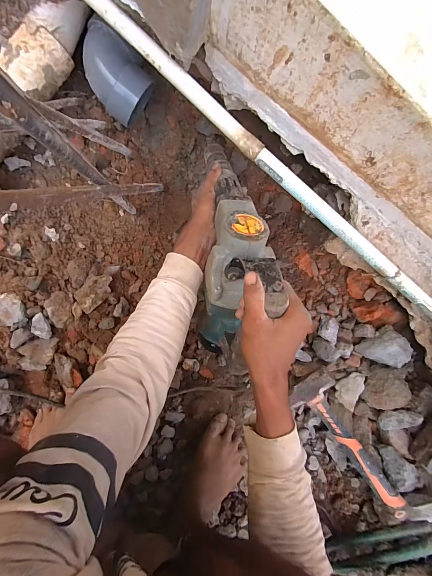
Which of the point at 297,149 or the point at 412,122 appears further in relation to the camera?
the point at 297,149

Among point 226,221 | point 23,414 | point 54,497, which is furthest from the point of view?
point 23,414

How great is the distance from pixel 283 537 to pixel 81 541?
9.29 inches

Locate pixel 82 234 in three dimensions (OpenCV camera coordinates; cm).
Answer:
(-26.4, -10.6, 59.5)

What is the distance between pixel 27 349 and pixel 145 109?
1.710ft

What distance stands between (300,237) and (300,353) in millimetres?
249

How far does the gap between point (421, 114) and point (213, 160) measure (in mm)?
357

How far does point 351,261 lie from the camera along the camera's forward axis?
494 millimetres

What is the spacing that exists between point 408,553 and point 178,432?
0.440 meters

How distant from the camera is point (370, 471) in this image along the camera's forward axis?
0.544 meters

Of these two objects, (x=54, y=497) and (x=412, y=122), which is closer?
(x=54, y=497)

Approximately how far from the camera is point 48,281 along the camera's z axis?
54.0cm

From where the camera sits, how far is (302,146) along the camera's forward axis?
418 millimetres

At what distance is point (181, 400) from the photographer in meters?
0.585

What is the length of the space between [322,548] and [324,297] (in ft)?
1.343

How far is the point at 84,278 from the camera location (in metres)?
0.562

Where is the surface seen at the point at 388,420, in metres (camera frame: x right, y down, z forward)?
(0.337, 0.259, 0.588)

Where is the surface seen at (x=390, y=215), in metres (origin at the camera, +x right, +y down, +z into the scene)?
(0.248, -0.103, 0.427)

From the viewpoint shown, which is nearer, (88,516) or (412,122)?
(88,516)

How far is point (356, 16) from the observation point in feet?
0.832

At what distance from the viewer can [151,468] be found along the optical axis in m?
0.571

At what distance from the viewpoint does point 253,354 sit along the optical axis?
332 mm

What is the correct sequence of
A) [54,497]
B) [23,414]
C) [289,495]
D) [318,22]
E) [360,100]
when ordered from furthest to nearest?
1. [23,414]
2. [289,495]
3. [360,100]
4. [318,22]
5. [54,497]
